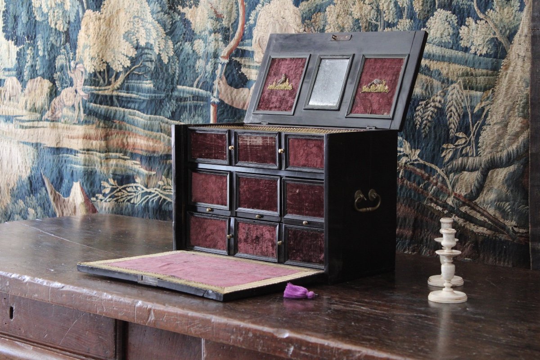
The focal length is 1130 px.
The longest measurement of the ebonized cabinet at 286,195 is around 0.45m.
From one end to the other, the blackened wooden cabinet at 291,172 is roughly 0.72m.
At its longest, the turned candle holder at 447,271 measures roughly 0.13m.
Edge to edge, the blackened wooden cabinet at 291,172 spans 0.44m.
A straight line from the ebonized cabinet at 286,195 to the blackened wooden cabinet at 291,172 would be 0.05m long.
